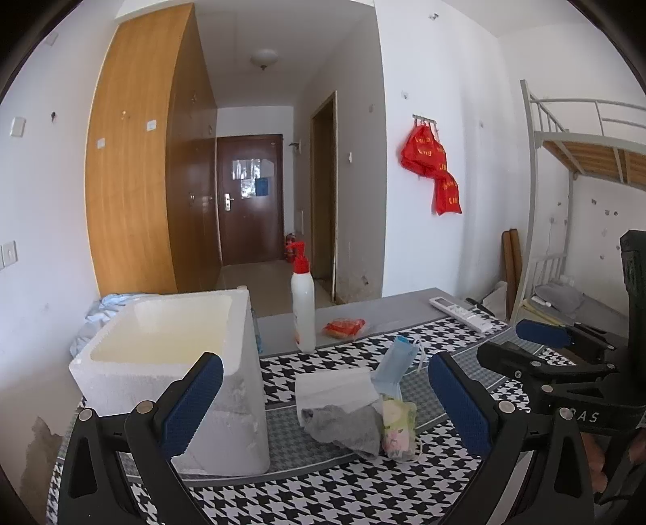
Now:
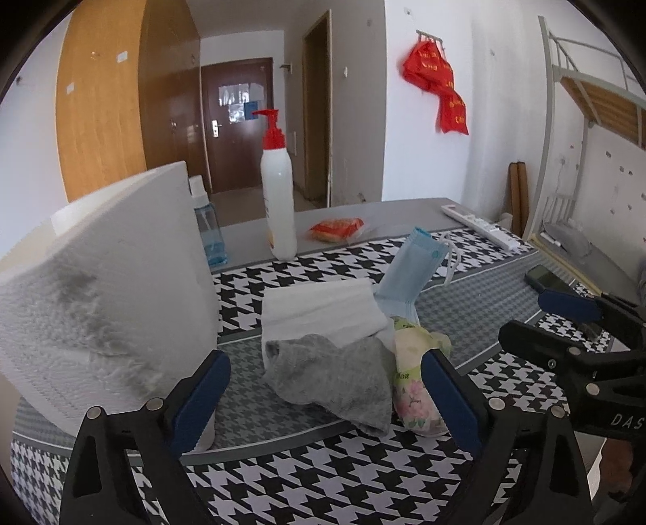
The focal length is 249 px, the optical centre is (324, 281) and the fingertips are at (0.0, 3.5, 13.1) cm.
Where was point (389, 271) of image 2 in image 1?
[382, 361]
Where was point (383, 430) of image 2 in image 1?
[374, 455]
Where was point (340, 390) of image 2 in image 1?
[349, 435]
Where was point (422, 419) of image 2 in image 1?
[397, 450]
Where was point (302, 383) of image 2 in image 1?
[327, 432]
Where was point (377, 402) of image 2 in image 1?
[371, 440]
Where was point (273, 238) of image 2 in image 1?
[299, 337]
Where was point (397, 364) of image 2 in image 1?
[383, 421]
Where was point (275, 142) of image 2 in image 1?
[302, 268]
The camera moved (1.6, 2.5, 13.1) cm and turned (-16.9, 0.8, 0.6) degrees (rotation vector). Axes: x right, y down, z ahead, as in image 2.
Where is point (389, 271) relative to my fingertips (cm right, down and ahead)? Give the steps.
Same point in image 1: (382, 361)
Lens distortion: too large to triangulate
Estimated depth ≈ 23.9 cm
Right of the camera = (x - centre x) × depth / focal length = (389 - 324) × 23.9 / 249 = 6.2 cm
Down from the camera = (y - centre y) × depth / focal length = (271 - 281) × 23.9 / 249 = -1.0 cm
From the fingertips = (right, down, depth) - fingertips = (6.2, -1.0, 23.9) - (0.0, 3.5, 13.1) = (6.2, -4.5, 10.8) cm
Would closing now pinch that exact spot? no
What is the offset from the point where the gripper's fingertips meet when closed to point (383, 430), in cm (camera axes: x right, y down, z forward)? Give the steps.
Same point in image 1: (374, 455)
Lens distortion: too large to triangulate
Estimated depth ≈ 12.4 cm
Right of the camera ≈ 3.4 cm
Down from the camera ≈ 8.7 cm
From the fingertips = (right, down, depth) - fingertips = (3.4, 8.7, 12.4) - (0.0, 3.5, 13.1) = (3.4, 5.2, -0.7) cm
Would closing now pinch that exact spot? no
